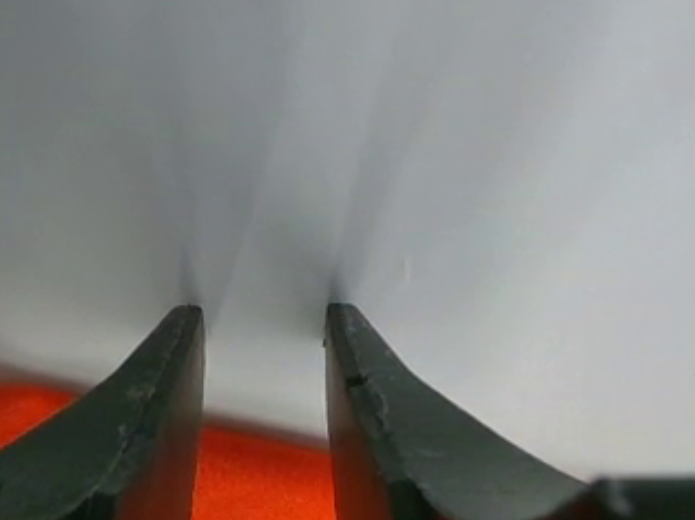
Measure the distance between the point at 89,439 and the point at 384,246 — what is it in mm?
70

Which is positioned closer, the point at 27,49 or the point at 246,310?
the point at 27,49

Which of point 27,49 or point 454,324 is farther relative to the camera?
point 454,324

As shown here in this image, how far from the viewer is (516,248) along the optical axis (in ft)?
0.48

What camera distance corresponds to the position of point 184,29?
0.12 meters

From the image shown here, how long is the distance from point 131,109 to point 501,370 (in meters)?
0.08

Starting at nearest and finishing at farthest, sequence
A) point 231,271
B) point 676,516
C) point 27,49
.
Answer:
point 676,516 < point 27,49 < point 231,271

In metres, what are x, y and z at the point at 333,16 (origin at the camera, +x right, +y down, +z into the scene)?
(-0.002, -0.036, 0.124)

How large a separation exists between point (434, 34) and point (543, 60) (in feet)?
0.06

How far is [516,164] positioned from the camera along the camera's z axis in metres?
0.14

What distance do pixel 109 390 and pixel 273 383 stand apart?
59mm

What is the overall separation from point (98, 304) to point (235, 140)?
0.04 metres

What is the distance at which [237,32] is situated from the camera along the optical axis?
0.12 metres

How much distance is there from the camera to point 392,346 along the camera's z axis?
156 millimetres

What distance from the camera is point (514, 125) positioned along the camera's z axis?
0.443 feet

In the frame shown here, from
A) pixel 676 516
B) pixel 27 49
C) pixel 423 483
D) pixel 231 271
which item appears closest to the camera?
pixel 676 516

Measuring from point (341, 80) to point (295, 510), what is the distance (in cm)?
8.5

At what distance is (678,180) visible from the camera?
0.465 ft

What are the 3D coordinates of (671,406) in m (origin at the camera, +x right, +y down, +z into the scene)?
(0.060, 0.027, 0.167)

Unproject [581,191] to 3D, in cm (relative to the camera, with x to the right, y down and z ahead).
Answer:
(3.7, -1.1, 14.2)

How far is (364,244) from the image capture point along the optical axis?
0.474ft

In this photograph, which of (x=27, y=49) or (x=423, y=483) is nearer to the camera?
(x=423, y=483)

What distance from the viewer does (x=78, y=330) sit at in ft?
0.49
